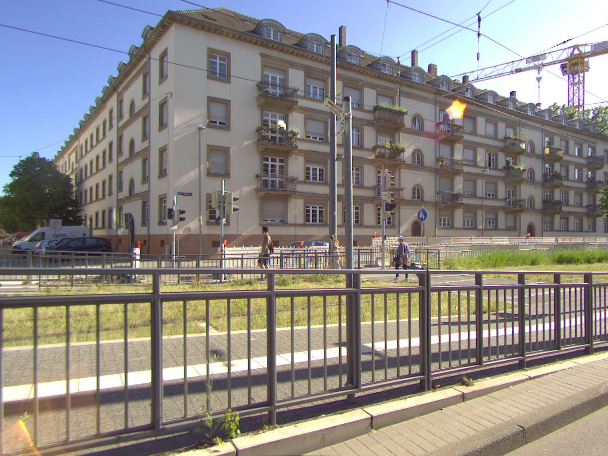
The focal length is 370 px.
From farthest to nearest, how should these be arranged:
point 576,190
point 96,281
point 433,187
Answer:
point 576,190, point 433,187, point 96,281

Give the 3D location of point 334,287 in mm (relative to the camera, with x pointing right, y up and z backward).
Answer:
(866, -1647, -10785)

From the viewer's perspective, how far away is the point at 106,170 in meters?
37.8

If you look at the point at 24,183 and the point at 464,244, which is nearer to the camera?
the point at 464,244

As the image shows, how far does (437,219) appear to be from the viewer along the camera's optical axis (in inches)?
1444

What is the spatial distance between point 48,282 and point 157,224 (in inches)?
626

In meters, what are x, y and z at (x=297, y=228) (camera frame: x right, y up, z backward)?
(-0.49, -0.05, -28.58)

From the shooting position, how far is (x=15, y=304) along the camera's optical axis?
811 centimetres

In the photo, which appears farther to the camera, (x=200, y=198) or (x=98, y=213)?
(x=98, y=213)

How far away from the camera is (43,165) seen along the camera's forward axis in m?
47.6

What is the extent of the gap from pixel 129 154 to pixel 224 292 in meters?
25.9

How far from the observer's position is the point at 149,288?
9902mm

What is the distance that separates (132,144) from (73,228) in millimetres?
9601

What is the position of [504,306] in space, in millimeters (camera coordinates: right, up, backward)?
(4232, -1602, -7926)

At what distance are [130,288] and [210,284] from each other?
2.16 meters

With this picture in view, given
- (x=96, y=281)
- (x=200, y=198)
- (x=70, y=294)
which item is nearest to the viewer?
(x=70, y=294)

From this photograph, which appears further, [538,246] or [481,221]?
[481,221]

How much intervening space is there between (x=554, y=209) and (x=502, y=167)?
440 inches

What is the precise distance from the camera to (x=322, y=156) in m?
29.9

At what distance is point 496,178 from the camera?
41.5 meters

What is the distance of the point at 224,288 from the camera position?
1025 cm

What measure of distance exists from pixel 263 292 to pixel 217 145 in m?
17.9

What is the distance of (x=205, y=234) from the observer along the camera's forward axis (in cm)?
2495
